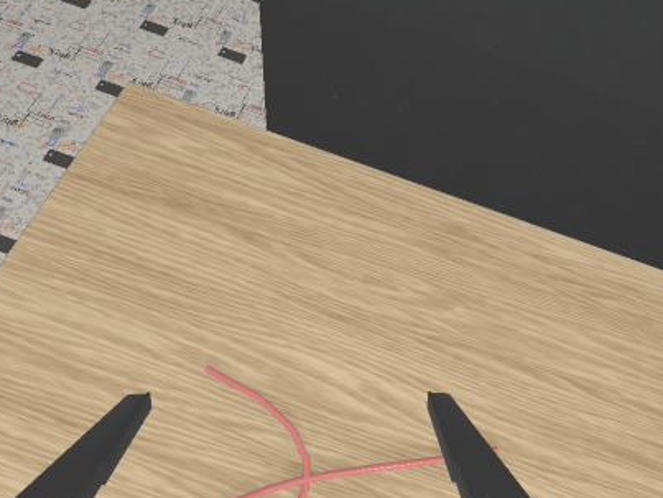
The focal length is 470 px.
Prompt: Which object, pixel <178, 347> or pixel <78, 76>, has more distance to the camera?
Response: pixel <78, 76>

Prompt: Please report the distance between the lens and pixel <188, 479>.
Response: approximately 29.9 cm

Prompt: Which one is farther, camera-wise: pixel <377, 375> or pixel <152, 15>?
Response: pixel <152, 15>

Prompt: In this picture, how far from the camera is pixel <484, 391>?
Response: approximately 33.5 cm

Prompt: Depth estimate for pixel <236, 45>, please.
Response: approximately 129.4 cm

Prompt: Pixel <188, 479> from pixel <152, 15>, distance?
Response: approximately 134.1 cm

